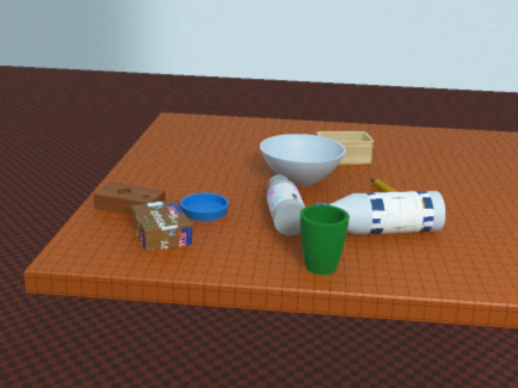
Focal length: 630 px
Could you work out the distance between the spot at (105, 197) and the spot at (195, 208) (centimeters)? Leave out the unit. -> 11.8
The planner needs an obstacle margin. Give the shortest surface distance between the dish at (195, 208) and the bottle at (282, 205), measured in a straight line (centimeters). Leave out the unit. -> 5.1
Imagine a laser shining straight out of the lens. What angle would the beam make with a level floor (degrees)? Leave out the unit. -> 23
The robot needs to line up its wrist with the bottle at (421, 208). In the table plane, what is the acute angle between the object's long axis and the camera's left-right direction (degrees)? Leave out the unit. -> 8
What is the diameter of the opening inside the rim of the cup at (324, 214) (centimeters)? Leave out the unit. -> 4.5
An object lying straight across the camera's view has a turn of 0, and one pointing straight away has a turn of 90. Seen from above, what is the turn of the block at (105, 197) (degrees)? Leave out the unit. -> 19
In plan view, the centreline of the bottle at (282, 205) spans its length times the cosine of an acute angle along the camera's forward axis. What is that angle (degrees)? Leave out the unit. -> 7
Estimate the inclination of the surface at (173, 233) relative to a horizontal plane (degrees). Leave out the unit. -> 89
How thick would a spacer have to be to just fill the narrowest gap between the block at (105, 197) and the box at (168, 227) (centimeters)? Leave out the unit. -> 1.3
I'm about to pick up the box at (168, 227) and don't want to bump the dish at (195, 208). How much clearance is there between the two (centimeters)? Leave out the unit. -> 1.3
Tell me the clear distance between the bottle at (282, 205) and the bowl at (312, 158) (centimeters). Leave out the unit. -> 1.8
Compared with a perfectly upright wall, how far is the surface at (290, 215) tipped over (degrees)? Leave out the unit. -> 0
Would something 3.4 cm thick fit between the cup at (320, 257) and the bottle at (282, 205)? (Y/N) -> Y
